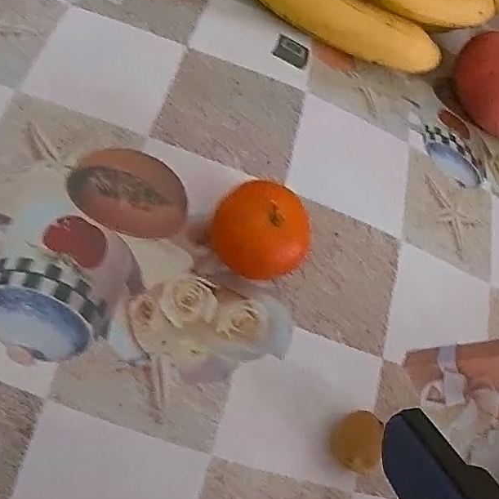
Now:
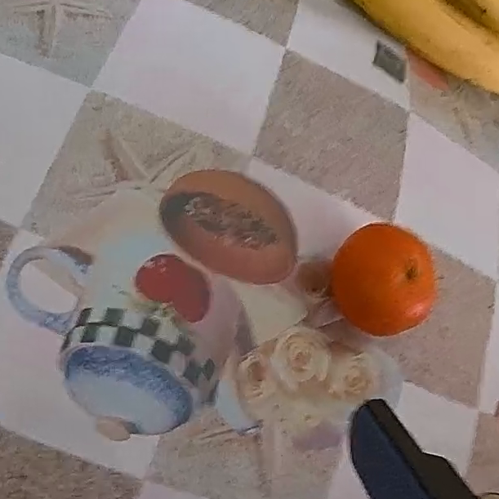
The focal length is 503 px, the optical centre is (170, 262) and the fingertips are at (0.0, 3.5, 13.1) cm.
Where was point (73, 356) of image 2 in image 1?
out of view
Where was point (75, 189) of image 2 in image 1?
out of view
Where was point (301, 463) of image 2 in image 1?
[190, 394]
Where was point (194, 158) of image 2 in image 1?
[98, 140]
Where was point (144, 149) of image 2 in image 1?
[56, 135]
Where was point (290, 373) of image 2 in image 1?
[177, 313]
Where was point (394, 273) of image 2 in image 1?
[258, 218]
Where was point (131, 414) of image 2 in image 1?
[35, 343]
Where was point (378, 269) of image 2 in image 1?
[245, 217]
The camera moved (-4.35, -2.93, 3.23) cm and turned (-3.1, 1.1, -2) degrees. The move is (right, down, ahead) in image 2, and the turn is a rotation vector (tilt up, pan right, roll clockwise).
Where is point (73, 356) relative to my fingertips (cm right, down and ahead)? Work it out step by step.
In image 1: out of view, so can't triangulate
Depth by eye ≈ 15.5 cm
Right of the camera ≈ -3.1 cm
Down from the camera ≈ 3.0 cm
Offset = (right, down, depth) - fingertips = (-3.1, 3.0, 15.5) - (0.0, 3.5, 13.1) = (-3.1, -0.5, 2.4) cm
Between the fingers? no
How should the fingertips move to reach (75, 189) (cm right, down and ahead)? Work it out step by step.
In image 1: out of view, so can't triangulate
Depth by eye ≈ 17.1 cm
Right of the camera = (x - centre x) * depth / focal length = (75 - 170) * 17.1 / 503 = -3.2 cm
Down from the camera = (y - centre y) * depth / focal length = (189 - 262) * 17.1 / 503 = -2.5 cm
Offset = (right, down, depth) - fingertips = (-3.2, -2.5, 17.1) - (0.0, 3.5, 13.1) = (-3.2, -6.0, 4.0) cm
Between the fingers? no
